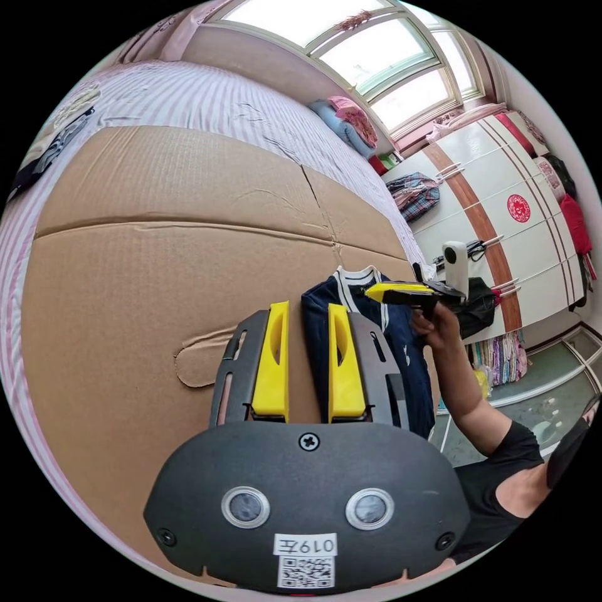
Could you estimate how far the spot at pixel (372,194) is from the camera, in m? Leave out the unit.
1.256
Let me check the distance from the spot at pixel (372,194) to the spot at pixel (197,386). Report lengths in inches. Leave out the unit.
65.0
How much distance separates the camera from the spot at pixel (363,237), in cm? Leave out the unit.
65.1
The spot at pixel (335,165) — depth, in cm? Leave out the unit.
89.5
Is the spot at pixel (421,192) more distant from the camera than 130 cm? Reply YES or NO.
YES.
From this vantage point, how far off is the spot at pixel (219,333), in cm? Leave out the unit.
22.2
